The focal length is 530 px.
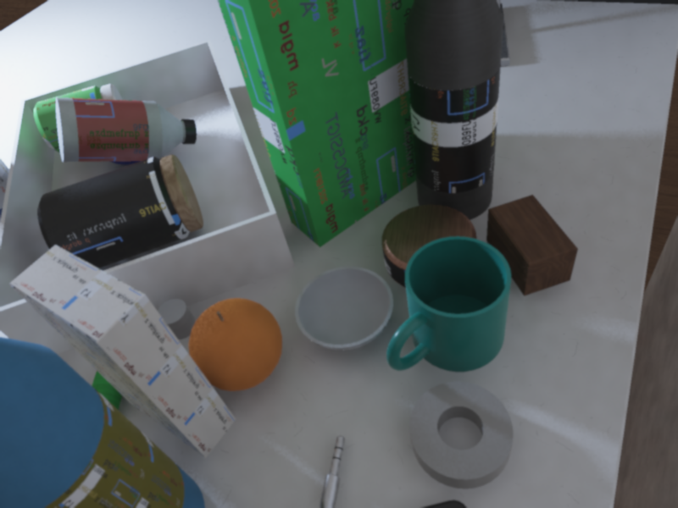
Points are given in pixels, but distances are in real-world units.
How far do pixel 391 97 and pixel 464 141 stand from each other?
0.268 feet

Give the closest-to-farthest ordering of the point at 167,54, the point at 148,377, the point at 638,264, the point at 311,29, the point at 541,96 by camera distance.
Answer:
the point at 148,377
the point at 311,29
the point at 638,264
the point at 541,96
the point at 167,54

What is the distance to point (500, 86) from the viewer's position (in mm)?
670

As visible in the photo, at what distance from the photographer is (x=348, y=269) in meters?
0.481

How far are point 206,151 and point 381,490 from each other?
1.544 feet

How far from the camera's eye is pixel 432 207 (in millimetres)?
502

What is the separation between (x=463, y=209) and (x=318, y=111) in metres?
0.174

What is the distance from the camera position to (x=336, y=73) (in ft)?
1.423

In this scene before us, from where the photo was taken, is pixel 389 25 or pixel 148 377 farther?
pixel 389 25

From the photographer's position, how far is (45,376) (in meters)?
0.244

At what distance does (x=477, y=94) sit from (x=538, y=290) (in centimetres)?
17.4

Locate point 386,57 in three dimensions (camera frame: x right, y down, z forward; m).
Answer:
(0.041, -0.169, 0.459)

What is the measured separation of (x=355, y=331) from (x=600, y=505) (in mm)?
217

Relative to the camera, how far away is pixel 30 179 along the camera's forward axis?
0.630m

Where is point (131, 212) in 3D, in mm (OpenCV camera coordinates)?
(-199, -40, 511)

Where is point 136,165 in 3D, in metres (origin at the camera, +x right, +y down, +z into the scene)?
(-0.202, -0.088, 0.530)

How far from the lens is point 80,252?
1.688ft

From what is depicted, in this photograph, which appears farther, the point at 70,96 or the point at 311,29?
the point at 70,96

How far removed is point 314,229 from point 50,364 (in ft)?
0.982

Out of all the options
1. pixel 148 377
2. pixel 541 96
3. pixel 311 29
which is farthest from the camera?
pixel 541 96

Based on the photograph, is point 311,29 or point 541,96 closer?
point 311,29

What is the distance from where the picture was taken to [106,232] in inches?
20.14

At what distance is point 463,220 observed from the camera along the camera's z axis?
1.587 ft
